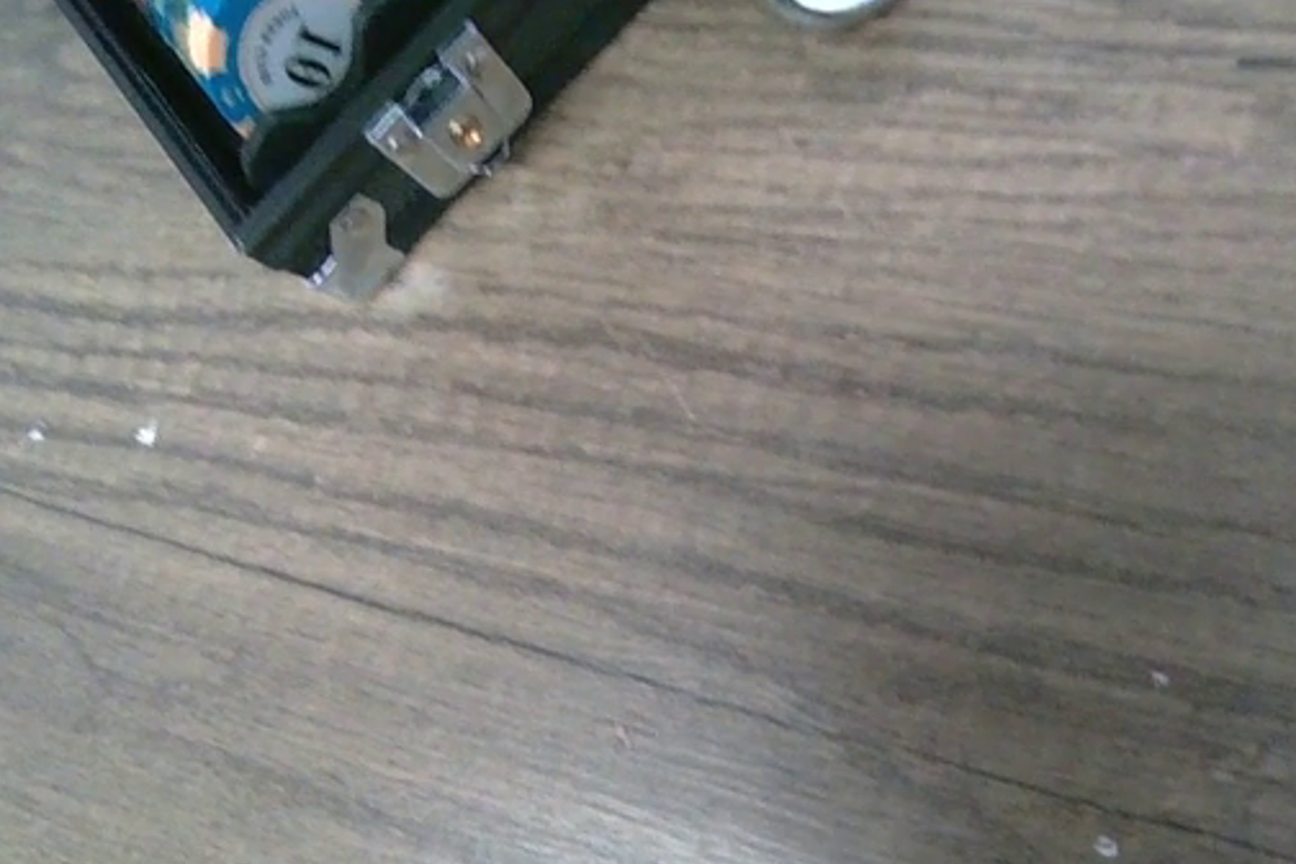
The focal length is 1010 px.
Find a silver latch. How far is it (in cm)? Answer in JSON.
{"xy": [453, 124], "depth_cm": 17.9}
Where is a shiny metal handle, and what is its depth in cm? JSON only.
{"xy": [837, 3], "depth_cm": 17.4}
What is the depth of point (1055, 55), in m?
0.172
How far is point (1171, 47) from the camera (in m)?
0.166
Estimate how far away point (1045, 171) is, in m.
0.170
